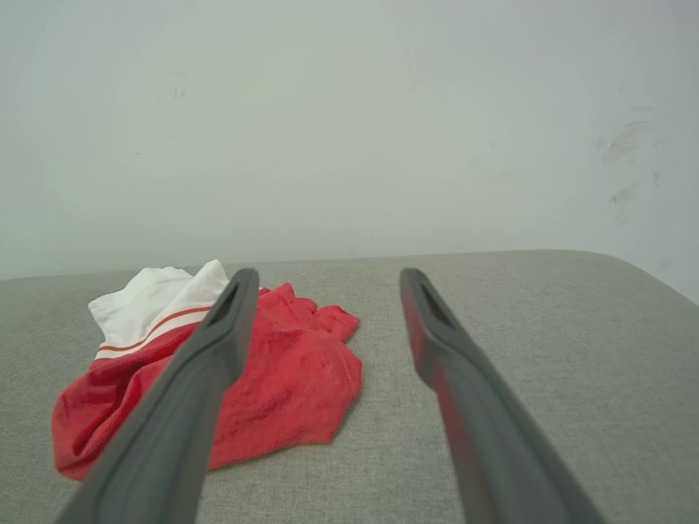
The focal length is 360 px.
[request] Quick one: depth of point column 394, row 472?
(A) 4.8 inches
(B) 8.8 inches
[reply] B
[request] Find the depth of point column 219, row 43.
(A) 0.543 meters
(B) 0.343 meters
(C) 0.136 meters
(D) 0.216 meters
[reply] A
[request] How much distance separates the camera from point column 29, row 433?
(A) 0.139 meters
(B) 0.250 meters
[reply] B
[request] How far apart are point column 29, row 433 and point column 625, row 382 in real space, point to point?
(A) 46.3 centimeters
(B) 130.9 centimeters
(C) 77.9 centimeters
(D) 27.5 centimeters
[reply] A
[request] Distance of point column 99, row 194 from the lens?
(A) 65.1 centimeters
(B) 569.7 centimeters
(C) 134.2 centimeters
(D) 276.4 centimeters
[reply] A
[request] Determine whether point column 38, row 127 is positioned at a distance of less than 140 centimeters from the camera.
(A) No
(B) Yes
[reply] B
